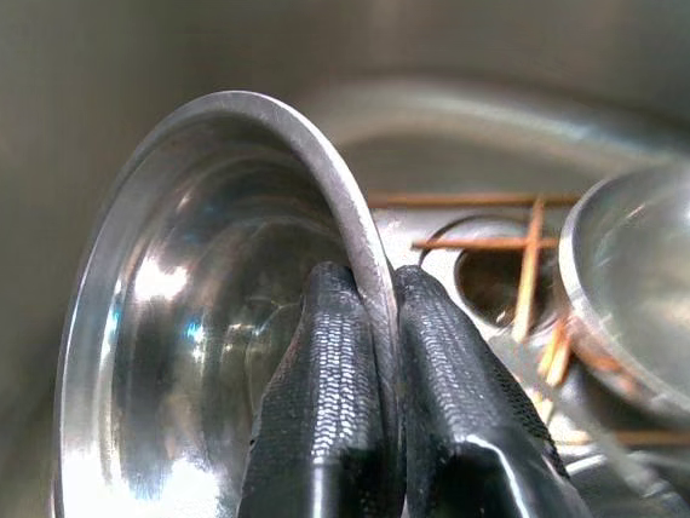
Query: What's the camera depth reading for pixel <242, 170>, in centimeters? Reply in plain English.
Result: Maybe 14.7 centimeters.
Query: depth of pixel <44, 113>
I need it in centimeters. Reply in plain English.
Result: That's 20.8 centimeters.
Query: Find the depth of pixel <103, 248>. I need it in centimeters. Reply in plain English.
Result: About 17.4 centimeters from the camera.
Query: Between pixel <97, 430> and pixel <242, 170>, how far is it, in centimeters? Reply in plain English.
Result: Roughly 10.8 centimeters.
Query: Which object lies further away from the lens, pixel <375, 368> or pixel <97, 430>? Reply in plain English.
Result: Pixel <97, 430>, I'd say.
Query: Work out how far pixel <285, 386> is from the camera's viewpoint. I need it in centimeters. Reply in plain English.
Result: Depth: 6.5 centimeters.
